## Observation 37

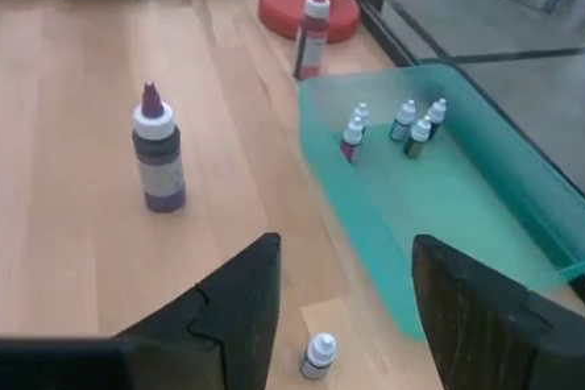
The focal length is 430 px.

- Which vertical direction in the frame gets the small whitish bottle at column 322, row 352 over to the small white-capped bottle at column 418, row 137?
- Up
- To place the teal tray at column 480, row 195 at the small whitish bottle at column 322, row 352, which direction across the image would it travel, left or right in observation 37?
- Left
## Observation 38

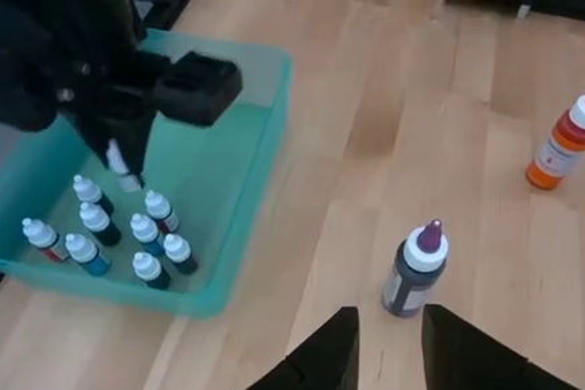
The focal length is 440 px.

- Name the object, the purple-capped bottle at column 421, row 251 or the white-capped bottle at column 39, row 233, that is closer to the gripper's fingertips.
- The purple-capped bottle
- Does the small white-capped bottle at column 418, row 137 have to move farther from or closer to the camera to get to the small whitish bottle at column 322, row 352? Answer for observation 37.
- Closer
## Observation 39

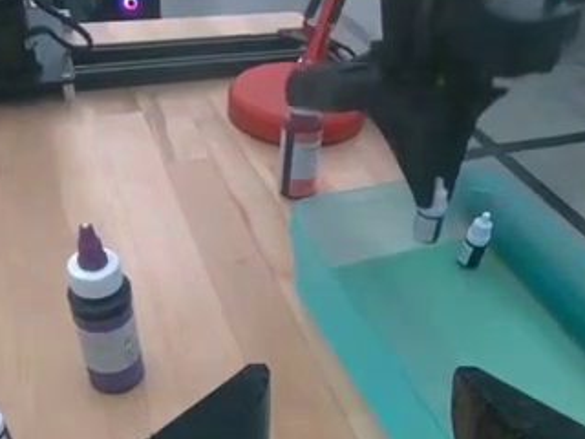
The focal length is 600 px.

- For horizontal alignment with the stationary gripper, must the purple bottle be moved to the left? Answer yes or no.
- No
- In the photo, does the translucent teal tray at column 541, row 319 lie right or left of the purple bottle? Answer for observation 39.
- Right
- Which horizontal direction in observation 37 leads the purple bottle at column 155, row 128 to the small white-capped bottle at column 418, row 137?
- Right
